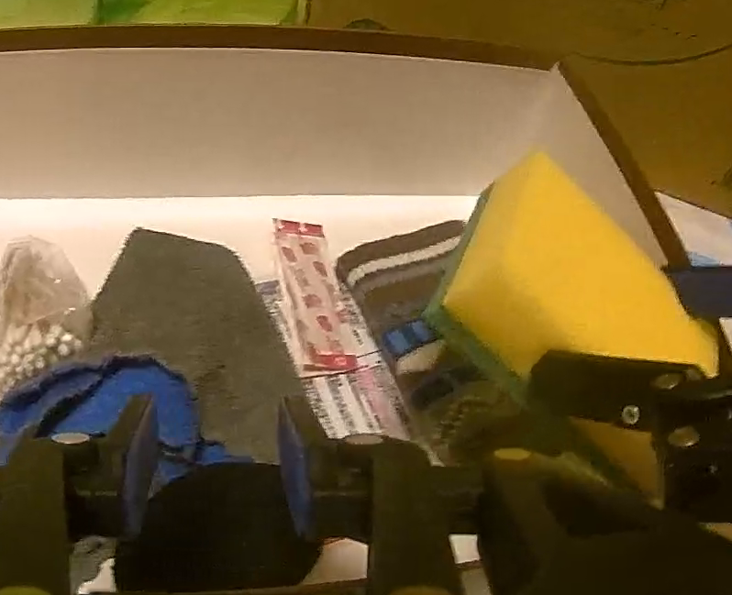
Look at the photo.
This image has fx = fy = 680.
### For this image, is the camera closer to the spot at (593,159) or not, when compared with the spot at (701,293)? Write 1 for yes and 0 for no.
0

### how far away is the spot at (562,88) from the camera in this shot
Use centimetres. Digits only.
35.1

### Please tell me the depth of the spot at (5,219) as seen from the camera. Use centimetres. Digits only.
34.1

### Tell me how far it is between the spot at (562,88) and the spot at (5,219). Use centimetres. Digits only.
31.8

